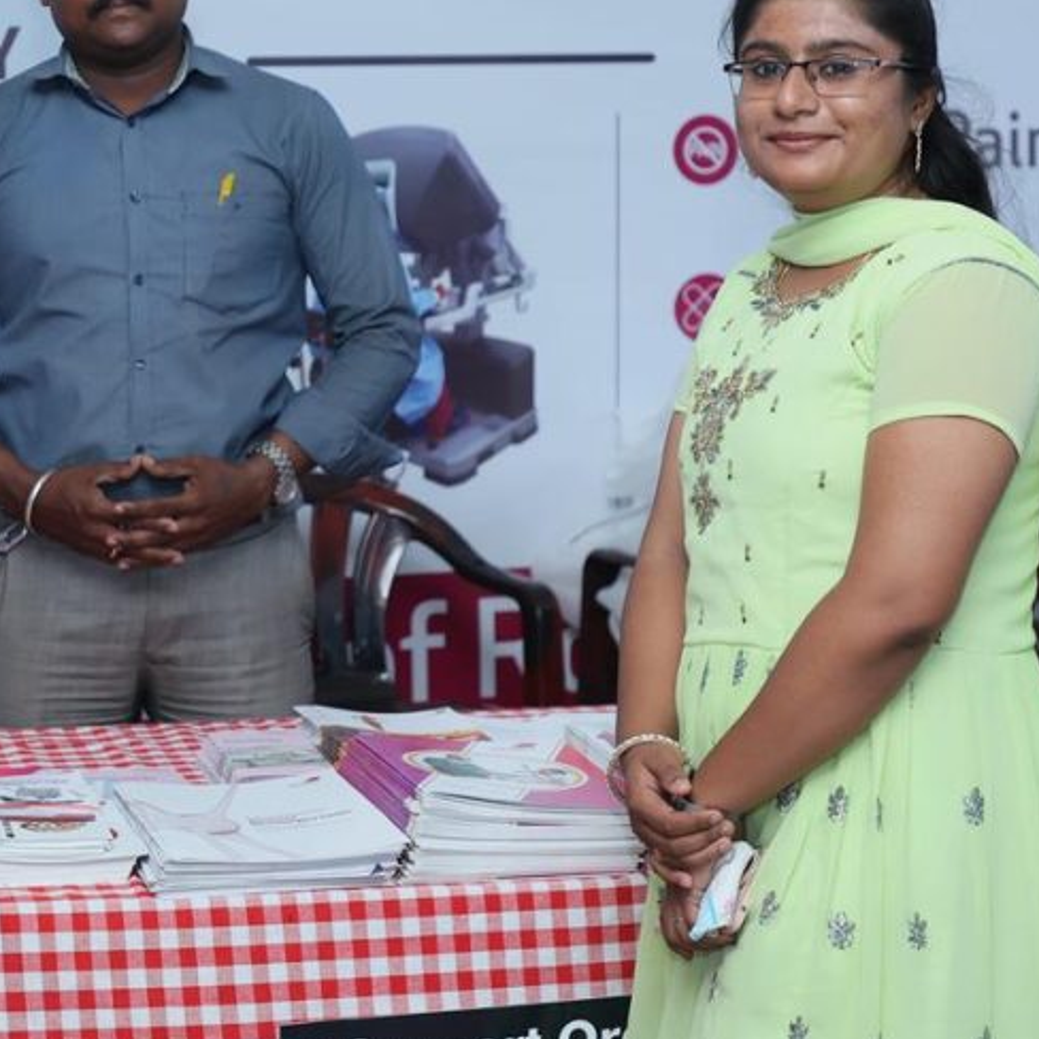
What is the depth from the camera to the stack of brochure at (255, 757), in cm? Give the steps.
Edges: (198, 758), (320, 744)
Real size across the line of sight ≈ 13.7 cm
Size in pixels = √((320 - 198)² + (758 - 744)²) = 123 px
Focal length ≈ 2210 px
Distance from the camera = focal length × real size / size in pixels = 2210 × 13.7 / 123 = 246.2 cm
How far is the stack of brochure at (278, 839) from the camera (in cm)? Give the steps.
Edges: (141, 840), (396, 826)
Real size across the line of sight ≈ 24.8 cm
Size in pixels = √((396 - 141)² + (840 - 826)²) = 255 px
Distance from the camera = focal length × real size / size in pixels = 2210 × 24.8 / 255 = 214.9 cm
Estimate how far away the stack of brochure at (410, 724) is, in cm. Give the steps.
Edges: (308, 727), (486, 733)
Real size across the line of sight ≈ 20.4 cm
Size in pixels = √((486 - 308)² + (733 - 727)²) = 178 px
Distance from the camera = focal length × real size / size in pixels = 2210 × 20.4 / 178 = 253.3 cm
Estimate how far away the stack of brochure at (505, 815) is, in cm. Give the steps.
Edges: (337, 749), (639, 863)
Real size across the line of sight ≈ 31.3 cm
Size in pixels = √((639 - 337)² + (863 - 749)²) = 323 px
Distance from the camera = focal length × real size / size in pixels = 2210 × 31.3 / 323 = 214.2 cm
